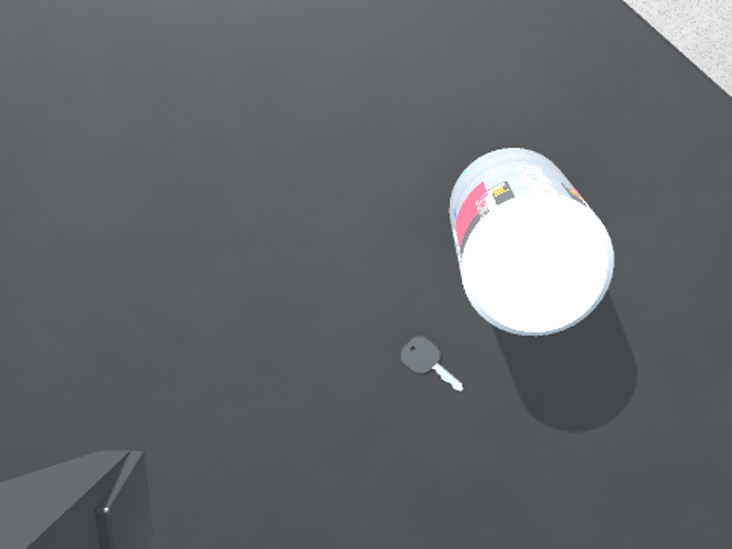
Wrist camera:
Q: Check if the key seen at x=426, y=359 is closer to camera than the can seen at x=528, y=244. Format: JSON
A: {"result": false}
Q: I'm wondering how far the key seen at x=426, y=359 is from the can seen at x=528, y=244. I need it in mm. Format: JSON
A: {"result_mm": 165}
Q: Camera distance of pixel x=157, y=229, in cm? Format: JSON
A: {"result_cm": 48.5}
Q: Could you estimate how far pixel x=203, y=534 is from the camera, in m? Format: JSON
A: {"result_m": 0.570}
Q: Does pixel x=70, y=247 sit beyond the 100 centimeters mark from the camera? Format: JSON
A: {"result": false}
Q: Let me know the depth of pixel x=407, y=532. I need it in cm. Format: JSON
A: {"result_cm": 56.2}
